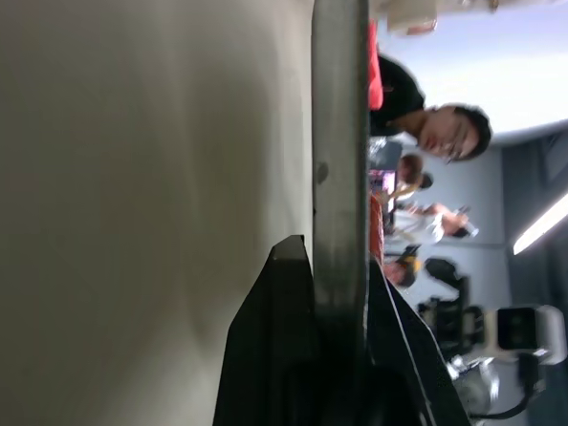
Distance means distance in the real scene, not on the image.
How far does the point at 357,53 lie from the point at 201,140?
66mm

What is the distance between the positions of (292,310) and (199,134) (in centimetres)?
6.7

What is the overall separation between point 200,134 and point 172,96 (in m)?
0.014

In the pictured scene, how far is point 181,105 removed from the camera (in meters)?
0.105

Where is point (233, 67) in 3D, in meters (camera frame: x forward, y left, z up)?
(0.132, 0.018, 0.051)

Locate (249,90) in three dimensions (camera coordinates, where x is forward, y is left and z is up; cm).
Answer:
(14.2, 1.3, 4.6)

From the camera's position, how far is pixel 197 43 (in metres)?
0.113

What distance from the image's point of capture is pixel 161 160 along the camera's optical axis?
0.317 feet

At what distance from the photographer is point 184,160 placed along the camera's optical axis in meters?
0.105

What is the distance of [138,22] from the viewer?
0.091 m

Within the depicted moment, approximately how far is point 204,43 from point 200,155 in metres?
0.036

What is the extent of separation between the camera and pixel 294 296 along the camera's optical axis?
68mm

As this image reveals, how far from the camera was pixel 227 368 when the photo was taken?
2.40 inches

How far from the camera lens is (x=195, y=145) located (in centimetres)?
11.0

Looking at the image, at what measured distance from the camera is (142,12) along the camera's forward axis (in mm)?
92

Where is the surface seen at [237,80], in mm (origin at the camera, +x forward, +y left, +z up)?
(135, 16, 47)

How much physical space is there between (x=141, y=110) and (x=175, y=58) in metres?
0.022
